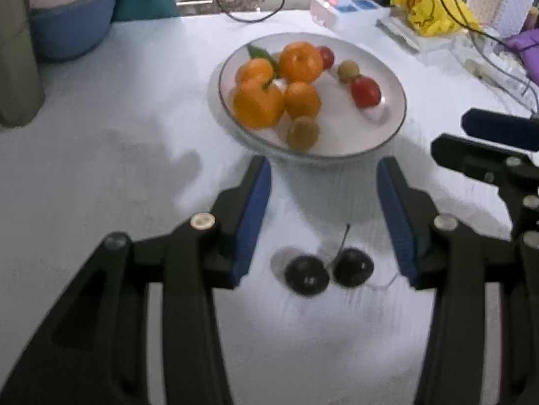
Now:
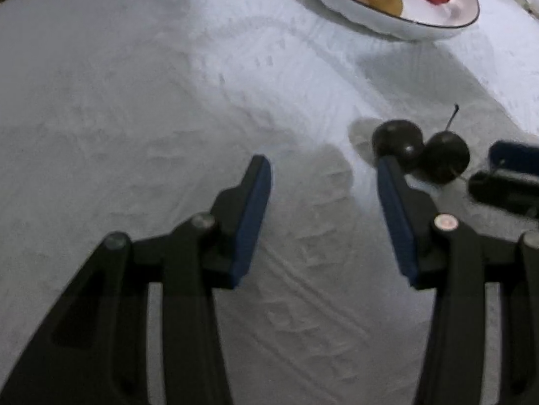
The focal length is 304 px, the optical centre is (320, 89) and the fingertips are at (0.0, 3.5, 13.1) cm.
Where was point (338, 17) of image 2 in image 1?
[265, 147]
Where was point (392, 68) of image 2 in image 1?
[311, 196]
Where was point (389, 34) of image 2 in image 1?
[308, 162]
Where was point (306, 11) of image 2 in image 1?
[235, 145]
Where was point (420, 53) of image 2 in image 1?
[342, 173]
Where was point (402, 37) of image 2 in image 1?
[322, 163]
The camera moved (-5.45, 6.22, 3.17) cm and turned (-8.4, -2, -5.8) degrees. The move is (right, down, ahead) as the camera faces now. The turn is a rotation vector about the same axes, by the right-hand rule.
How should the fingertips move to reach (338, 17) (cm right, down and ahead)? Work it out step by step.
In image 1: (265, 147)
Lens distortion: small
Without the rotation = (265, 147) rotated by (8.4, 2, 5.8) degrees = (273, 96)
Parallax in y = 96 - 17 = 79 px
Pixels from centre = 96 - 89 = 7 px
Depth = (focal length × move down - pixels from centre × move ahead) / parallax = (304 × 6.22 - 7 × 3.17) / 79 = (1890.88 - 22.19) / 79 = 1868.69 / 79 = 23.7 cm
Right of the camera = (x - centre x) × depth / focal length = (338 - 320) × 23.7 / 304 = 1.4 cm
Down from the camera = (y - centre y) × depth / focal length = (17 - 89) × 23.7 / 304 = -5.6 cm
From the fingertips = (right, down, depth) - fingertips = (1.4, -5.6, 23.7) - (0.0, 3.5, 13.1) = (1.4, -9.1, 10.6) cm
Would closing now pinch that exact spot? no
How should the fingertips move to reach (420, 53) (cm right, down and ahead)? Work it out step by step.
In image 1: (342, 173)
Lens distortion: small
Without the rotation = (342, 173) rotated by (8.4, 2, 5.8) degrees = (346, 129)
Parallax in y = 129 - 53 = 76 px
Pixels from centre = 129 - 89 = 40 px
Depth = (focal length × move down - pixels from centre × move ahead) / parallax = (304 × 6.22 - 40 × 3.17) / 76 = (1890.88 - 126.8) / 76 = 1764.08 / 76 = 23.2 cm
Right of the camera ≈ 8.0 cm
Down from the camera ≈ -2.8 cm
From the fingertips = (right, down, depth) - fingertips = (8.0, -2.8, 23.2) - (0.0, 3.5, 13.1) = (8.0, -6.3, 10.1) cm
Would closing now pinch that exact spot? no
